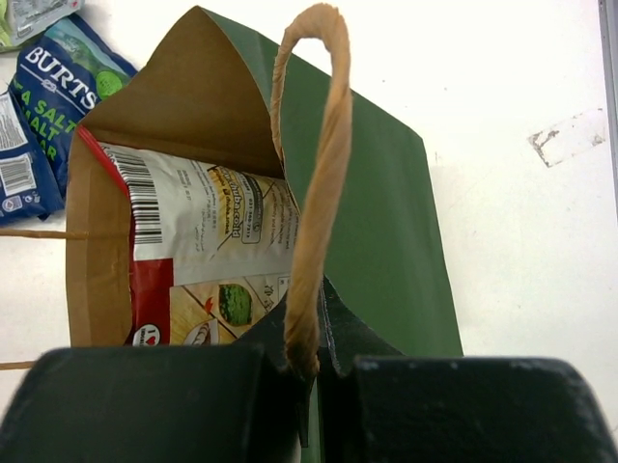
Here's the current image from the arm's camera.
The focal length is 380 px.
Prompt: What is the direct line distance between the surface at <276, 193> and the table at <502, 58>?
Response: Around 37.7 centimetres

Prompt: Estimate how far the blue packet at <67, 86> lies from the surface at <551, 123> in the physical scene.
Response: Around 54.9 centimetres

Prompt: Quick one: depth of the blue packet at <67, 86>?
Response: Around 38.2 centimetres

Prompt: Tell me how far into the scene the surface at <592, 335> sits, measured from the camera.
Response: Around 43.7 centimetres

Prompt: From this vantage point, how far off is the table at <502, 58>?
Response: Around 46.6 centimetres

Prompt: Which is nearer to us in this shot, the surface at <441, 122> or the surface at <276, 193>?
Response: The surface at <276, 193>

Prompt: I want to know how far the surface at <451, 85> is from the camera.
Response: Around 45.5 centimetres

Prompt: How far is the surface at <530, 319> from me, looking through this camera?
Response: Around 43.2 centimetres

